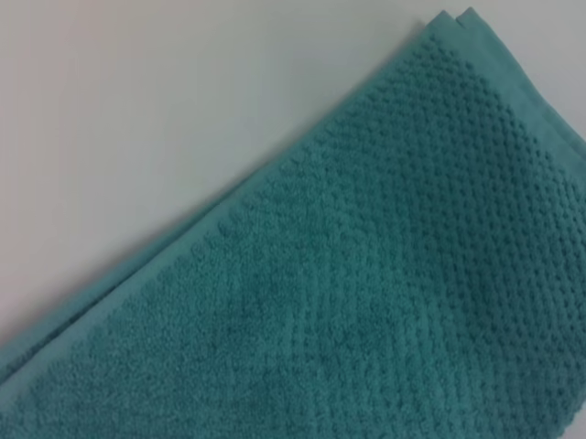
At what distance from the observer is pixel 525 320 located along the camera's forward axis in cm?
26.2

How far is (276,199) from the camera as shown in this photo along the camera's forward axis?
0.797 ft

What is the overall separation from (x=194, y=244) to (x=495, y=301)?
0.458 feet

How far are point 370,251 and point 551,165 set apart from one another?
103 millimetres

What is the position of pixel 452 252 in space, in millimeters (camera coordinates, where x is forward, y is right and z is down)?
(259, 74, 12)

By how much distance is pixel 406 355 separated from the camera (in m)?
0.25

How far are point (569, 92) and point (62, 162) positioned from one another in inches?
9.48

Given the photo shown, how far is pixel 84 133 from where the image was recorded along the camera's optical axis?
229mm

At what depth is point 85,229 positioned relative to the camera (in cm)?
22.6

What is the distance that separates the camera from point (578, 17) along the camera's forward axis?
28.9 cm

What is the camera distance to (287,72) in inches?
9.89

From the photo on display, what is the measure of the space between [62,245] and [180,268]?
0.05 m

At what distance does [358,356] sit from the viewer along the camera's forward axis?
0.794ft

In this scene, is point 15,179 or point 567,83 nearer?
point 15,179

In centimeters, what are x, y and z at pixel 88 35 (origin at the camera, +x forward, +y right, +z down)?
(23.4, -8.4, -7.9)

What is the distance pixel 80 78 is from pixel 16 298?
92mm

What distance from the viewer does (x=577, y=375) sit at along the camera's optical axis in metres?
0.26

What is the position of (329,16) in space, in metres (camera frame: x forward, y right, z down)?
(0.258, 0.017, -0.096)

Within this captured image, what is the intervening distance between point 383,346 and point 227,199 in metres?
0.09

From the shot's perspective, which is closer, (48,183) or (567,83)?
(48,183)
